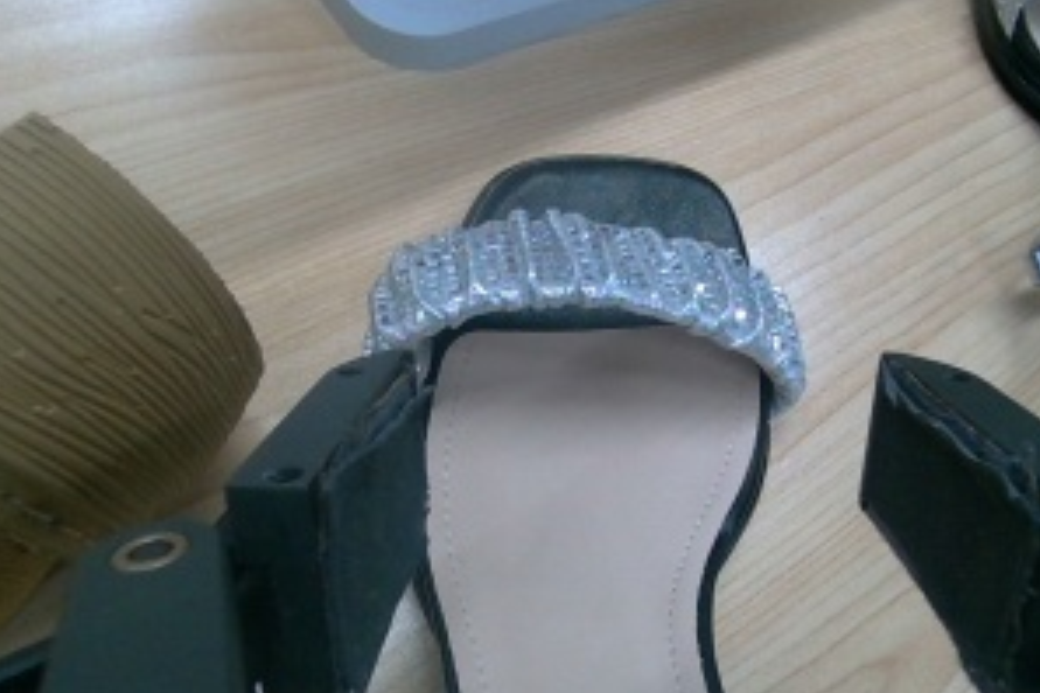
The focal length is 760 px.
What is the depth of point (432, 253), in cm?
15.1
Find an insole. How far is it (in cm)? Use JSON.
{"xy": [590, 425], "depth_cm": 17.0}
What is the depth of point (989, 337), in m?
0.23
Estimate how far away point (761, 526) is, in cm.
18.7
